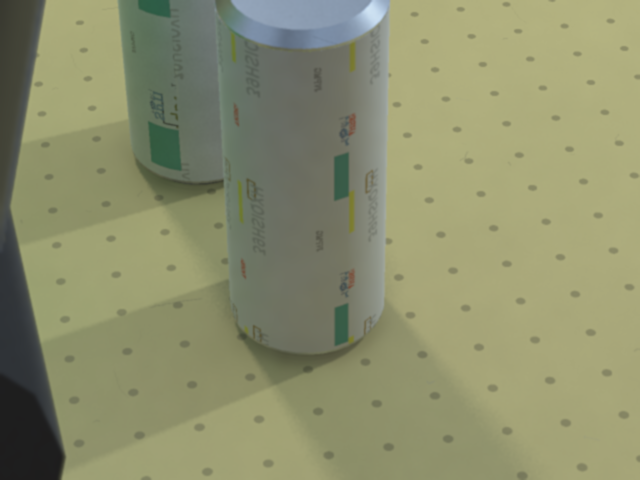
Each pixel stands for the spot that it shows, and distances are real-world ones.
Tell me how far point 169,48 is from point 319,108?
11.3 centimetres

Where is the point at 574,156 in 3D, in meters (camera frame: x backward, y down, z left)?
(-0.738, -0.032, -0.096)

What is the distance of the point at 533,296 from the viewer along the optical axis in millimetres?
680

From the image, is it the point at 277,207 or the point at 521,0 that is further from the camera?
the point at 521,0

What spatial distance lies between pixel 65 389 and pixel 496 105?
21.7cm

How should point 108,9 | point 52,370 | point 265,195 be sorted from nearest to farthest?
point 265,195 → point 52,370 → point 108,9

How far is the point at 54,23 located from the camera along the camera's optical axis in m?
0.806

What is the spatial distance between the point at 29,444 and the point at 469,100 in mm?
430

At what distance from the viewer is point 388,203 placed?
718 millimetres

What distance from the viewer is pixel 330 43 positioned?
0.571 metres

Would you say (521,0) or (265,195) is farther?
(521,0)

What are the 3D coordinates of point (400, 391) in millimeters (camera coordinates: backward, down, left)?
(-646, 50, -27)

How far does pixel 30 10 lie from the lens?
0.329 m

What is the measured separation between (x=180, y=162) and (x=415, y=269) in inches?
3.81

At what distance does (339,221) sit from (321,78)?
5.8 centimetres

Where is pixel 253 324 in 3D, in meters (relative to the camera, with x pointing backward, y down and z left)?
(-0.654, 0.028, 0.022)

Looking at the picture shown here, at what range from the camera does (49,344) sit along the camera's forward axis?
0.664 m

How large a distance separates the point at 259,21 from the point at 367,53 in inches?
1.34

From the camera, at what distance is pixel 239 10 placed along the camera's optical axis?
0.578 m

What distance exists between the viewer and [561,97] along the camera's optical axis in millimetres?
765

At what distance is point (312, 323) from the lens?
2.112ft

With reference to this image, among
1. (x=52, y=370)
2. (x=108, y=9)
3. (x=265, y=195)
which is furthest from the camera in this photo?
(x=108, y=9)

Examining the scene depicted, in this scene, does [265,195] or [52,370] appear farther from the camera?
[52,370]
